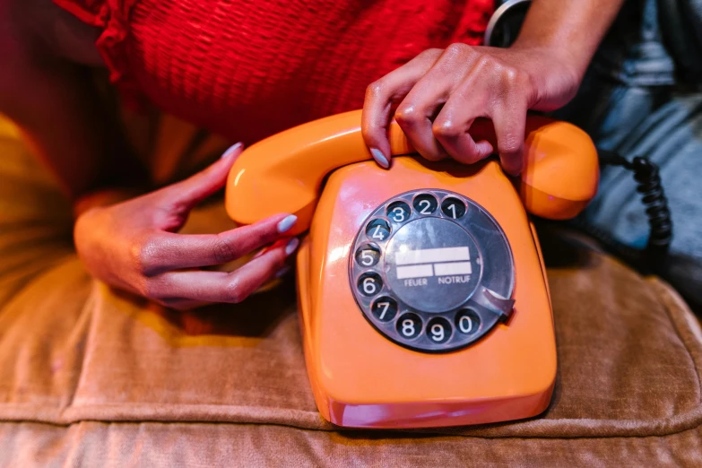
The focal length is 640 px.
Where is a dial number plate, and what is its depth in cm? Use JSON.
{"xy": [431, 270], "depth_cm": 37.8}
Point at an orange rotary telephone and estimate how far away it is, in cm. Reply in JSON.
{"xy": [420, 269], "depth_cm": 37.8}
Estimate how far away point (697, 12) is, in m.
0.44
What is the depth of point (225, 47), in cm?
43.3
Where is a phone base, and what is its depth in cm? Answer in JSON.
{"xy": [404, 372], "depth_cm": 36.3}
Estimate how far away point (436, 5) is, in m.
0.43
